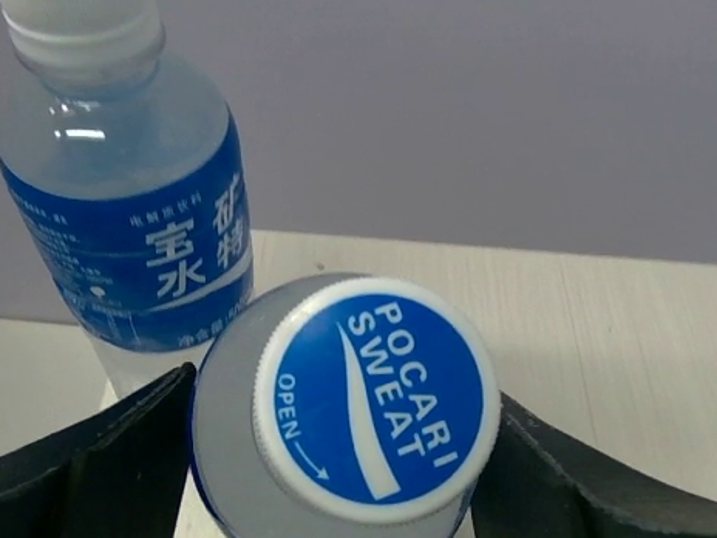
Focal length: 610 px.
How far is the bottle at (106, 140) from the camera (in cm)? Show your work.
True size ≈ 5.7 cm
Endpoints: (10, 189), (216, 86)
Apparent size = sqrt((216 - 10)^2 + (189 - 86)^2) = 230 px
Distance = focal length * true size / apparent size = 610 * 5.7 / 230 = 15.1 cm
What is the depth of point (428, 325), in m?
0.099
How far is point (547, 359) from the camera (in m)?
0.318
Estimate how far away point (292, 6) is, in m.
0.373
